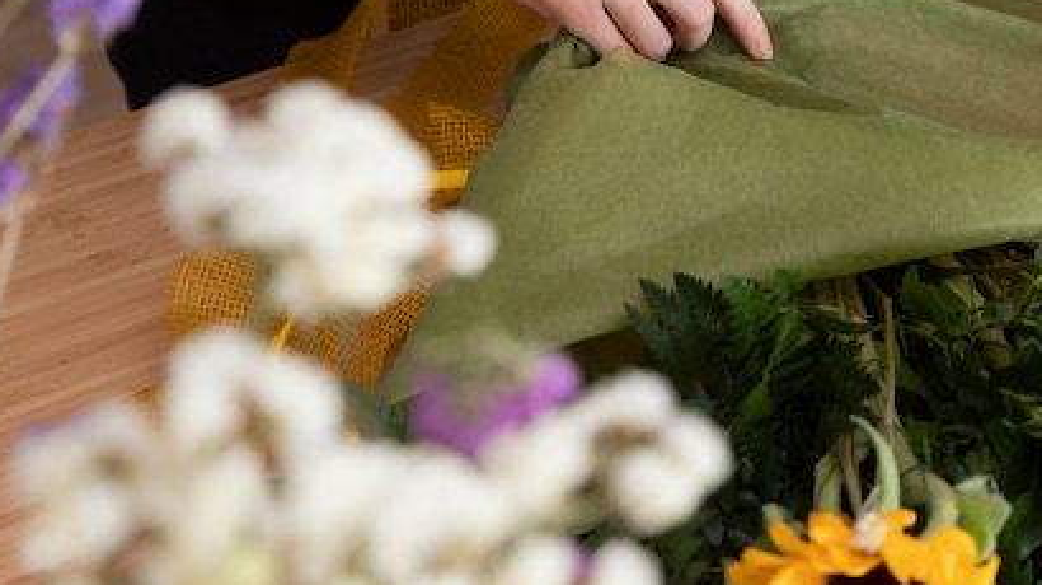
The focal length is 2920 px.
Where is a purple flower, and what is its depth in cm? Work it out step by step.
Pixel: (491, 405)
Edges: (410, 428), (580, 377)
Size in pixels = √((580 − 410)² + (428 − 377)²) = 177 px
Physical size ≈ 5.6 cm
Depth = focal length × physical size / size in pixels = 2920 × 5.6 / 177 = 92.4 cm
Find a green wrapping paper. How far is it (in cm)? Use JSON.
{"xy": [804, 143], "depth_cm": 152.3}
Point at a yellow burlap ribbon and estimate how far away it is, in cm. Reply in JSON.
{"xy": [420, 113], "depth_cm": 171.6}
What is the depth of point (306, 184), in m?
0.880
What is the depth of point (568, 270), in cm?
148.0
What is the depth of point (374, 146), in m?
0.888
